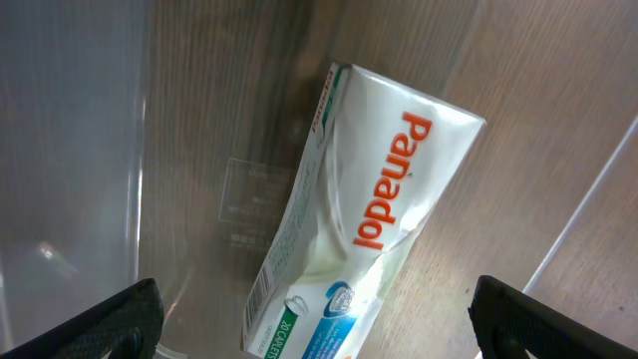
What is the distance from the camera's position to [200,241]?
6.02 inches

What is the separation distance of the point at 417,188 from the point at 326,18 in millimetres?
70

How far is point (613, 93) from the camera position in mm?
147

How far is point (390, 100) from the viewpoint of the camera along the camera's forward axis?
0.098 metres

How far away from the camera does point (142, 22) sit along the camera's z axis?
0.111m

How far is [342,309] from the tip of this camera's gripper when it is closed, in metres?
0.032

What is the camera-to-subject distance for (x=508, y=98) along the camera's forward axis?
14.1cm

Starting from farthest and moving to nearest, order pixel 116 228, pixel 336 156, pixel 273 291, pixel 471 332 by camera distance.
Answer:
1. pixel 471 332
2. pixel 116 228
3. pixel 273 291
4. pixel 336 156

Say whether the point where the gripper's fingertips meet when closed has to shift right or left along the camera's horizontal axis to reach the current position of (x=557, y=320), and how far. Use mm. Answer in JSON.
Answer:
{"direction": "right", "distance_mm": 51}

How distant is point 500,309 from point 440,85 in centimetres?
9.0

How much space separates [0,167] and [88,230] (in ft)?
0.129

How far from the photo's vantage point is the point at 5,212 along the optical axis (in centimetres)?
13.5

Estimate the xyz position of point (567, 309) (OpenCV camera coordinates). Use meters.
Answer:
(0.163, 0.085, 0.212)

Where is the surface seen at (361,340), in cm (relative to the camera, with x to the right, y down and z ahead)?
(1.7, 6.7, 13.5)

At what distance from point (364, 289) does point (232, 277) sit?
7.6 centimetres

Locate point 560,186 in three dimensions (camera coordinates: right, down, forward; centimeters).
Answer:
(12.5, 0.3, 16.6)

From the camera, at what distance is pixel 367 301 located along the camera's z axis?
12.3cm

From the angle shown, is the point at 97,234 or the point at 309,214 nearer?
the point at 309,214

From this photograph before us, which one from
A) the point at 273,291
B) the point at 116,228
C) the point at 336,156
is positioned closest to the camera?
the point at 336,156

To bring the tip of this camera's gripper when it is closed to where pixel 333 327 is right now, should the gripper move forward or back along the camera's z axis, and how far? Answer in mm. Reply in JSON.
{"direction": "forward", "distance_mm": 29}

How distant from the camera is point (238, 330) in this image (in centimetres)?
18.1

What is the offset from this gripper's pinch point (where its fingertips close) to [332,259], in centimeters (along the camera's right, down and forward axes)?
(0.5, -0.5, 2.0)

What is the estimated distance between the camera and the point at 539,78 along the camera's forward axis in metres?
0.139

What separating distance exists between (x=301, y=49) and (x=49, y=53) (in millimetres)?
88

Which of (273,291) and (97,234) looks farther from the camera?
(97,234)

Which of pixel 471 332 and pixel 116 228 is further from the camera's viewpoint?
pixel 471 332

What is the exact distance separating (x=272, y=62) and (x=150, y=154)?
6.2cm
